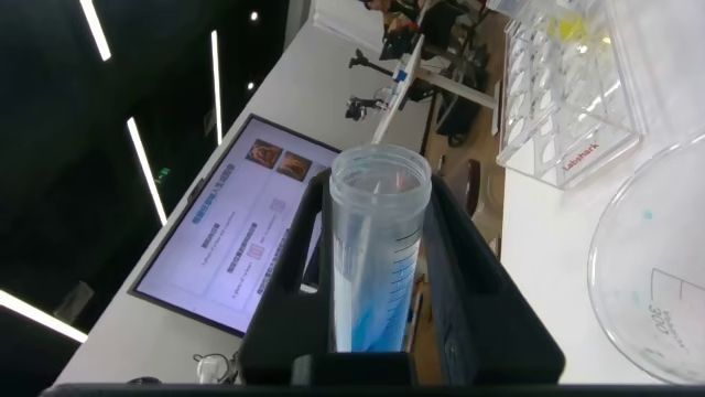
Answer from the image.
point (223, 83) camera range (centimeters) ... 554
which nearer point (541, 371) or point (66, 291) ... point (541, 371)
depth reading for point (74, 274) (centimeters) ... 435
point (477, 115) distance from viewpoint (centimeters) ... 296
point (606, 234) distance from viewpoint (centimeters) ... 14
